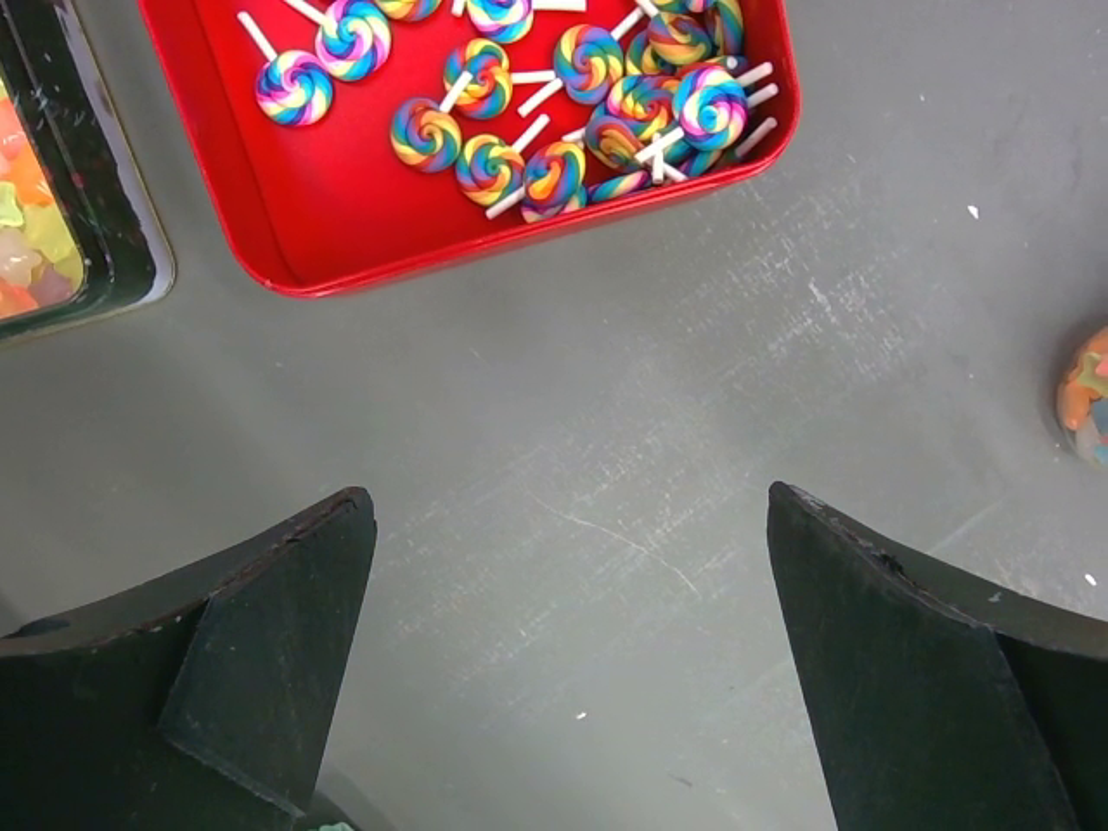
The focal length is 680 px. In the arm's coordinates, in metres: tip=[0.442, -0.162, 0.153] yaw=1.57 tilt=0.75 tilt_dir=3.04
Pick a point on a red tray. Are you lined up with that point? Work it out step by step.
Red tray: at (324, 215)
Going straight down, the gripper lands at: (542, 421)
Gap right in the picture ≈ -0.082 m
Gap up in the picture ≈ 0.082 m
Picture right, in the arm's axes = (cos(yaw), sin(yaw)) = (cos(1.57), sin(1.57)) = (0.001, 1.000)
Picture up, in the arm's axes = (-sin(yaw), cos(yaw)) = (-1.000, 0.001)
Move = gap right * picture right + gap up * picture up = -0.082 * (0.001, 1.000) + 0.082 * (-1.000, 0.001) = (-0.082, -0.082) m
New position = tip + move = (0.442, -0.162) + (-0.082, -0.082) = (0.360, -0.244) m
Length of the move = sqrt((-0.082)^2 + (-0.082)^2) = 0.116 m
Lined up (within 0.02 m)? 0.116 >= 0.02, so no
